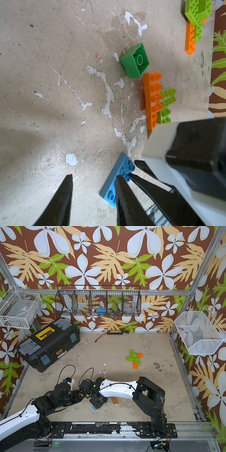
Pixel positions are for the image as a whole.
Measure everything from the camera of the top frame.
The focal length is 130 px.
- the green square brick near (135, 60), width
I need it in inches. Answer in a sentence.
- The real width of the green square brick near (135, 60) is roughly 1.6 in.
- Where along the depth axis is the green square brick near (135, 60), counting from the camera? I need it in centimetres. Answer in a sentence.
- The distance between the lens and the green square brick near (135, 60) is 17.1 cm.
